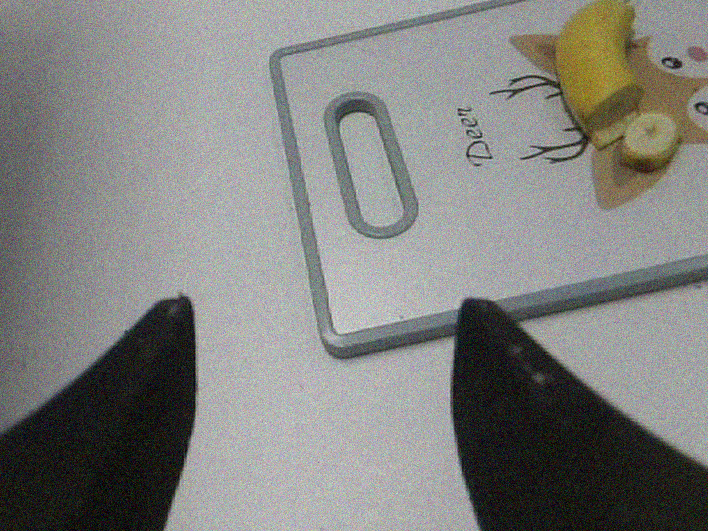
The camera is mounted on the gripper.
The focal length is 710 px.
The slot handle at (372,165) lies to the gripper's right.
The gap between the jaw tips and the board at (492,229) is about 26.5 centimeters.
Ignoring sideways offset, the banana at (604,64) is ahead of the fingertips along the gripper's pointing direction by 28.6 centimeters.
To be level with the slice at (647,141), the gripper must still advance 25.7 centimeters.
